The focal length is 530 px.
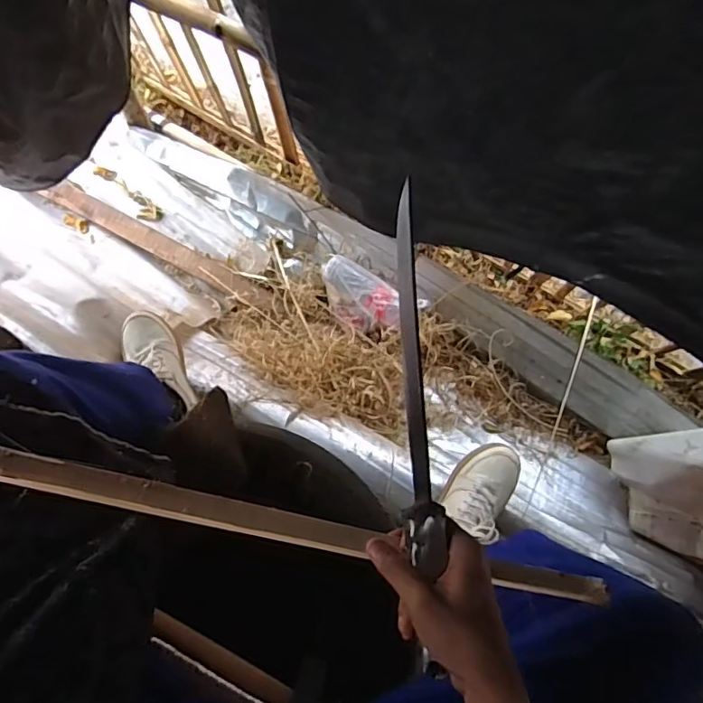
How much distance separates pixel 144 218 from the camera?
1.25 m

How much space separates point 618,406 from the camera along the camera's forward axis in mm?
1035

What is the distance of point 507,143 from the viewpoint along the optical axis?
51.1 cm

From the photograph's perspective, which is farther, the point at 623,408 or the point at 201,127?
the point at 201,127

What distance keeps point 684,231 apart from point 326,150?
379mm

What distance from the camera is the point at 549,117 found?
18.53 inches

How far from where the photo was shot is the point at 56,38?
2.363 feet

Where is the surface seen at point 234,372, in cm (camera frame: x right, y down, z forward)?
(-23.3, 4.2, 105.0)

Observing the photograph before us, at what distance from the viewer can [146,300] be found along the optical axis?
3.673 ft

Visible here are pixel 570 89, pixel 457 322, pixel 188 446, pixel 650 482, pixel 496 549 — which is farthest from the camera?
pixel 457 322

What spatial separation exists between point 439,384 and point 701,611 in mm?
589

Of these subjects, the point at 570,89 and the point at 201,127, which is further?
the point at 201,127

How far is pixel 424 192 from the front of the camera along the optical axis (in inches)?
23.91

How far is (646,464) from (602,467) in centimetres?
12.3

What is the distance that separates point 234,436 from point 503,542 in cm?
42.3

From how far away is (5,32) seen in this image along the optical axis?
65.1cm

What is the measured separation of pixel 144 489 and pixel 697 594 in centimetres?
95.2

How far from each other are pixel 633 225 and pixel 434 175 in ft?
0.70

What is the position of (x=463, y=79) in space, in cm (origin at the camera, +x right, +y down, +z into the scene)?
(9.8, -23.8, 46.1)

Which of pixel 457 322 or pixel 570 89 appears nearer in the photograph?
pixel 570 89

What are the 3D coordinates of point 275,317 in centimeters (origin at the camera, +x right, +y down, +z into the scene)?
(-16.6, -7.4, 114.4)

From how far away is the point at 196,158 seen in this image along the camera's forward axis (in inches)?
46.07

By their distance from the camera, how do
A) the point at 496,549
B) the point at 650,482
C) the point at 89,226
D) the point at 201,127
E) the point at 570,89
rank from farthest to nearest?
the point at 201,127 → the point at 89,226 → the point at 650,482 → the point at 496,549 → the point at 570,89
